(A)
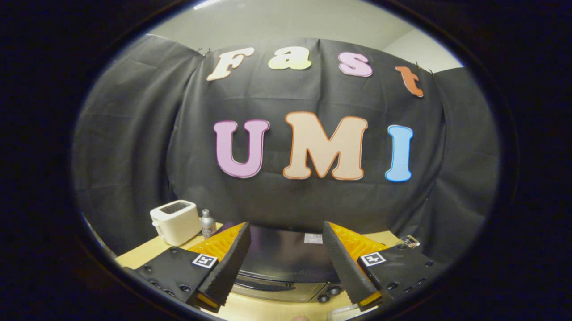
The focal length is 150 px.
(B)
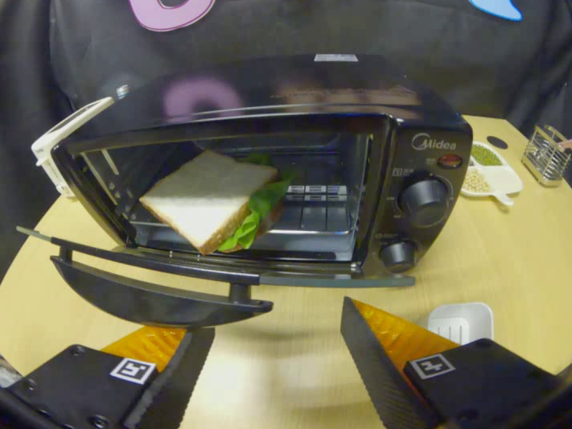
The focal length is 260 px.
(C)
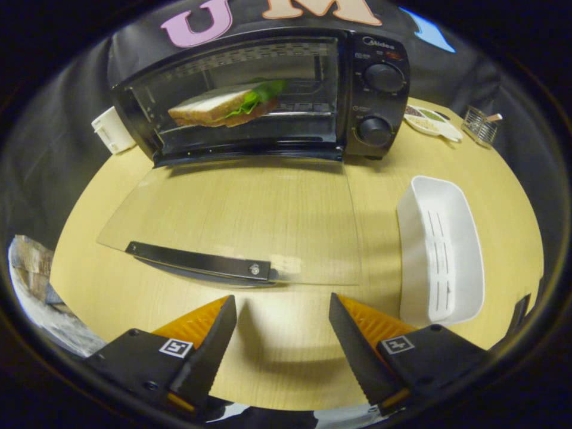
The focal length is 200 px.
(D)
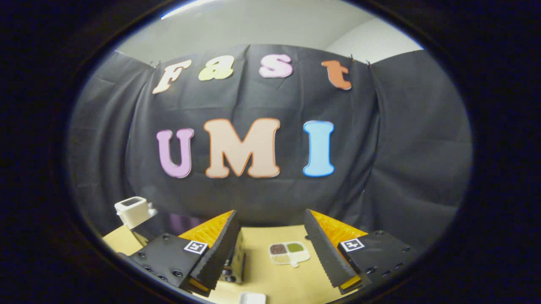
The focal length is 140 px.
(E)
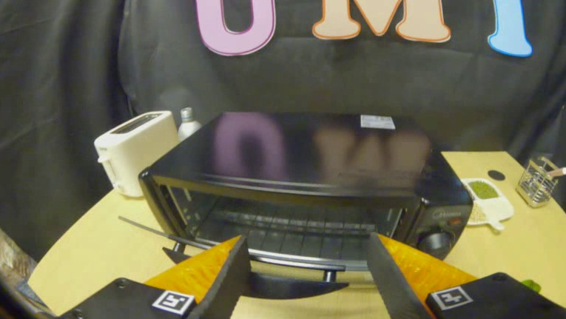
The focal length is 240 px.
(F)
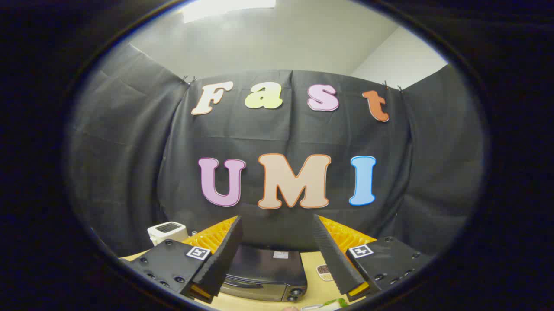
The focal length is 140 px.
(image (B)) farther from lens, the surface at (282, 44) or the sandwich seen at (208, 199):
surface at (282, 44)
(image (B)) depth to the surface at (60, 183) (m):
0.390
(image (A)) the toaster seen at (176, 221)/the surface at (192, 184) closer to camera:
toaster seen at (176, 221)
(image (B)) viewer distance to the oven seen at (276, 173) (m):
0.240
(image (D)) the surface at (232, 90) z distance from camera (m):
0.650
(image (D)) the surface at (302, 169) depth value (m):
0.690
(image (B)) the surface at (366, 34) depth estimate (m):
0.427
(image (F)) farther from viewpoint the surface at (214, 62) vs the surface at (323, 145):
surface at (214, 62)
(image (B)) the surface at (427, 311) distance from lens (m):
0.229
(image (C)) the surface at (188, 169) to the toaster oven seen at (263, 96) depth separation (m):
0.098
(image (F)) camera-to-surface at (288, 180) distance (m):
0.715
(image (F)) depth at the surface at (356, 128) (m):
0.741
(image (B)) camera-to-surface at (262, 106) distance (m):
0.151
